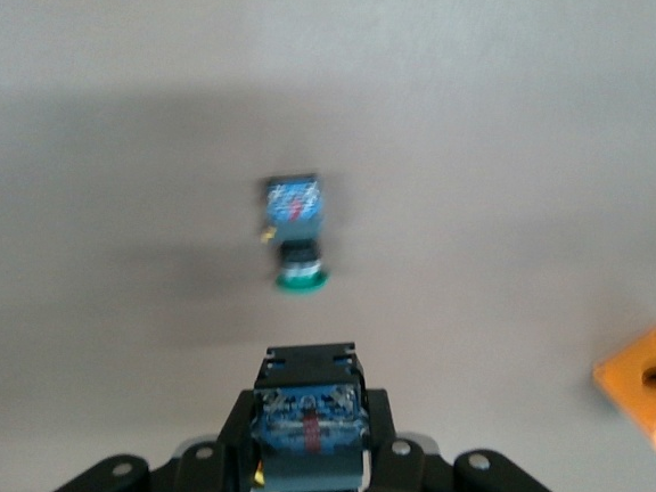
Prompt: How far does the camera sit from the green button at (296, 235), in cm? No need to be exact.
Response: I'd say 29 cm.

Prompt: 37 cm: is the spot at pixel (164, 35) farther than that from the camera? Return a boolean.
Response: false

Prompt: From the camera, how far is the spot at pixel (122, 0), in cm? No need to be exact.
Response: Estimated at 26 cm.

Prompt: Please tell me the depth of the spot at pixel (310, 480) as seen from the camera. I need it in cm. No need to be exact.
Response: Close to 13 cm.

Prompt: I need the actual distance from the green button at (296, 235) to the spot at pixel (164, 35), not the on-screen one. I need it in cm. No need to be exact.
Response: Best guess: 14 cm.

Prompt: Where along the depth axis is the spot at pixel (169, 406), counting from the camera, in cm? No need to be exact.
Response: It's roughly 37 cm from the lens.

